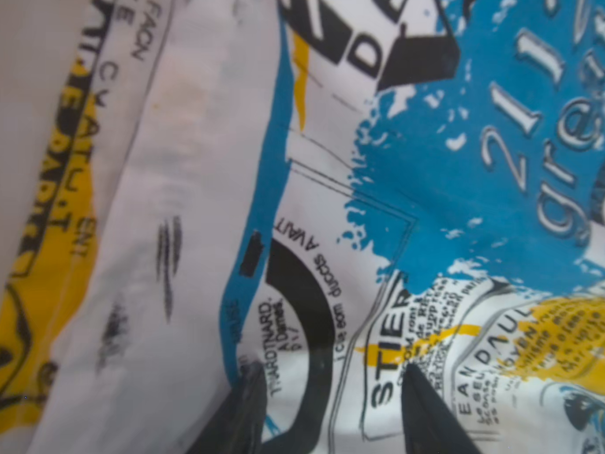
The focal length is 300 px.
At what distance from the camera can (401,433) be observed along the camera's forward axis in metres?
0.116

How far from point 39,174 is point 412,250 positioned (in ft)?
0.353

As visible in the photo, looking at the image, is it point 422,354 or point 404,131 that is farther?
point 422,354

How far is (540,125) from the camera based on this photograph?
101mm

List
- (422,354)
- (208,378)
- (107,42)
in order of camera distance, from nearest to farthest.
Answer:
1. (107,42)
2. (208,378)
3. (422,354)

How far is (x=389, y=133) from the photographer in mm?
88

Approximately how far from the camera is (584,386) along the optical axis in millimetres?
136

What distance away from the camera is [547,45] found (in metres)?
0.095

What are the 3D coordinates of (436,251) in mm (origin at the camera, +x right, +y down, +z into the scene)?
(51, 9, 108)

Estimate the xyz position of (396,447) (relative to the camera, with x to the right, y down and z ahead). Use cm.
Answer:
(3.7, 8.0, 11.6)

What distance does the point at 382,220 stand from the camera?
0.327 feet

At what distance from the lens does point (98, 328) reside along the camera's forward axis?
0.269 feet

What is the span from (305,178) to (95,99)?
0.178 feet

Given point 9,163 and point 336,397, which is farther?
point 336,397

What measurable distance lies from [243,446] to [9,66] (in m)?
0.097

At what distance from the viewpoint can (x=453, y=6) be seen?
83 millimetres

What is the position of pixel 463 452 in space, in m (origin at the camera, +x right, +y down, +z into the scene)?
(0.033, 0.043, 0.059)

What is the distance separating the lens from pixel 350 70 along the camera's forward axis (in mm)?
80

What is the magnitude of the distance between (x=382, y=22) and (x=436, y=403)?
3.75 inches

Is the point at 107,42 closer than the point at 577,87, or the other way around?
the point at 107,42

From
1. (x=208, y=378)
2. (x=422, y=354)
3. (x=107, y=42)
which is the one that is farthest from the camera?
(x=422, y=354)

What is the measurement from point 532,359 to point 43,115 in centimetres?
19.4

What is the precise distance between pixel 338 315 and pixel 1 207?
3.60 inches
